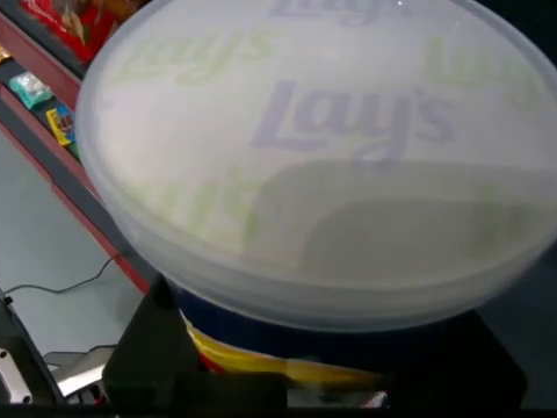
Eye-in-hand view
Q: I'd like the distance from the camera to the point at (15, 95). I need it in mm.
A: ~984 millimeters
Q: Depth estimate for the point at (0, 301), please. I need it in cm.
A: ~43 centimeters
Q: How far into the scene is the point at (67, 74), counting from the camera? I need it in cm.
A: ~43 centimeters
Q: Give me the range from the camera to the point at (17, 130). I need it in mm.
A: ~1452 millimeters
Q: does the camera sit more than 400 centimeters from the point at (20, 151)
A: No
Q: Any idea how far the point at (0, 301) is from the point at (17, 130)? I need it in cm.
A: ~131 centimeters
